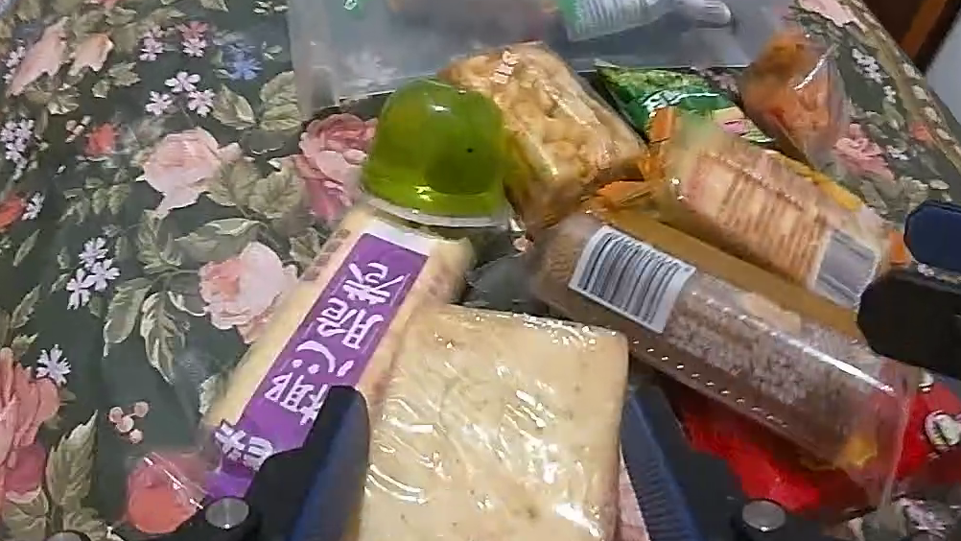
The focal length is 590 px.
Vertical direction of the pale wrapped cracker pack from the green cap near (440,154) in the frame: down
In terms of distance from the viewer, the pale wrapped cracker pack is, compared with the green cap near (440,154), closer.
